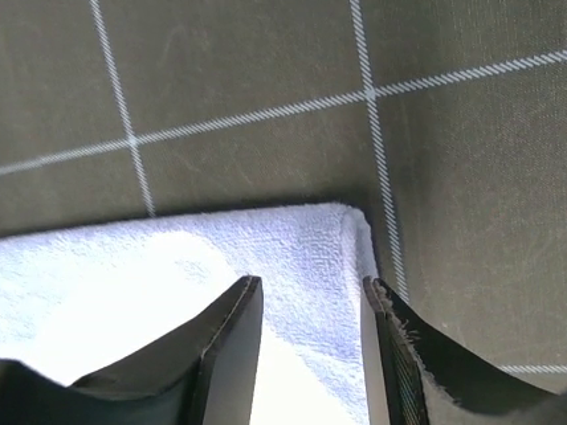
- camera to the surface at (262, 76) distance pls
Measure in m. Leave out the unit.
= 0.194
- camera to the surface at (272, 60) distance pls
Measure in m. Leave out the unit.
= 0.191
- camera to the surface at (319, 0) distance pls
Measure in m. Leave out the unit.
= 0.179
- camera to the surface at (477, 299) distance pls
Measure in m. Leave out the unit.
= 0.184
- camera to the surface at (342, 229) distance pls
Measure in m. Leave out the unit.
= 0.187
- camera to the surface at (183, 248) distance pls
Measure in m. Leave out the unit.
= 0.219
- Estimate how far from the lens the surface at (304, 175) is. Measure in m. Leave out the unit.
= 0.198
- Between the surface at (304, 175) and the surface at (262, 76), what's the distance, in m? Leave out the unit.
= 0.040
